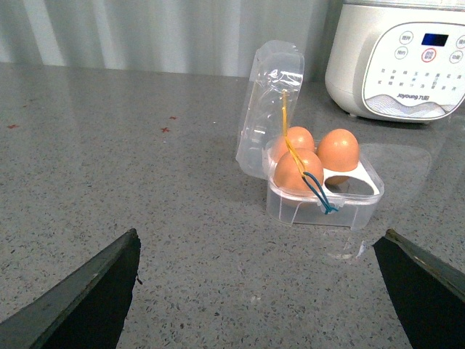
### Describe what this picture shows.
A clear plastic container with a raised lid holds several brownish-orange eggs on a speckled grey countertop, with a white appliance behind it and dark gripper fingers in the foreground.

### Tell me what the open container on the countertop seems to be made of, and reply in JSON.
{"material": "clear plastic"}

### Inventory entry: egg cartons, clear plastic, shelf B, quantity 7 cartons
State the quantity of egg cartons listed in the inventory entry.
7 cartons

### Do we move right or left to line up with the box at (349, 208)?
right

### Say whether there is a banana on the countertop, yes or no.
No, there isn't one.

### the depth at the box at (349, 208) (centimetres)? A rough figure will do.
about 25 centimetres

